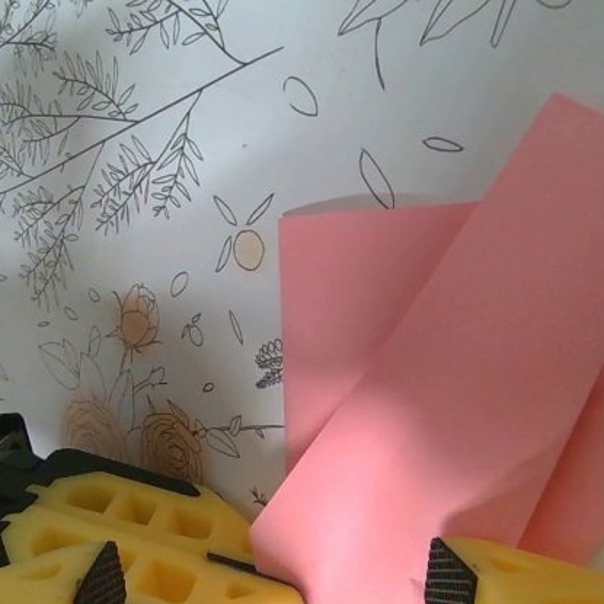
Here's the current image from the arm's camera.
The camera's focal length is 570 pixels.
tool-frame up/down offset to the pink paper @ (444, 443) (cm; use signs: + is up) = +1.6
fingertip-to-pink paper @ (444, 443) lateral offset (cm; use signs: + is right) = +2.9
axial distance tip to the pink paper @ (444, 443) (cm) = 1.2
